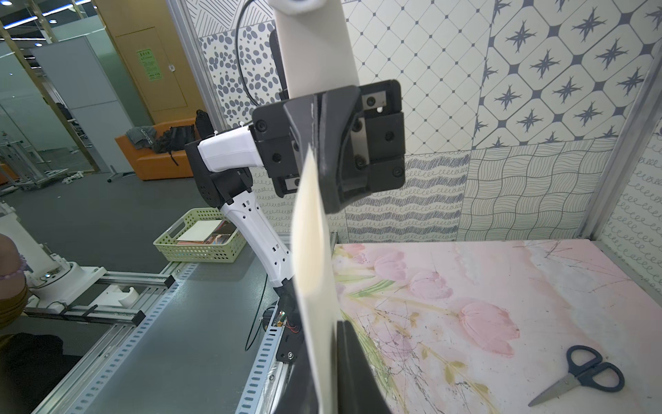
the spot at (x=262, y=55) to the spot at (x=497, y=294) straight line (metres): 0.793
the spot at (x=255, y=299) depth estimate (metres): 0.650
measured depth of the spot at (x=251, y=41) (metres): 0.578
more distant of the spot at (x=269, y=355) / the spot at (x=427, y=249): spot at (x=427, y=249)
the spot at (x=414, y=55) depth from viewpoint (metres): 0.531
